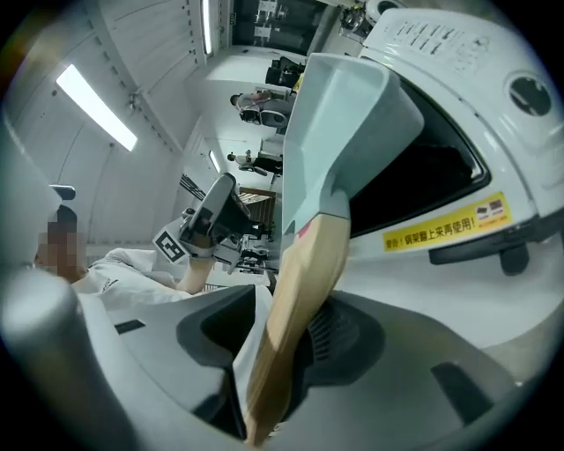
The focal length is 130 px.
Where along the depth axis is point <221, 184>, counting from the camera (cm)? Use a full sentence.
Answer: From the lens, point <221, 184> is about 17.8 cm away.
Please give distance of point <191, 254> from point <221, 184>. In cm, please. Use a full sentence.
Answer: Measured in 3D, the distance from point <191, 254> to point <221, 184> is 12.6 cm.
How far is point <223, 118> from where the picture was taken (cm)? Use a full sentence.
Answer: Looking through the camera, point <223, 118> is about 269.2 cm away.
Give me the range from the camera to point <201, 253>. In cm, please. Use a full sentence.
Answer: Point <201, 253> appears at a camera distance of 19.8 cm.
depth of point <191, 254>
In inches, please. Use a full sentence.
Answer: Point <191, 254> appears at a camera distance of 7.7 in.
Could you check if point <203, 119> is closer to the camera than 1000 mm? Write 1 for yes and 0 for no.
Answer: 0
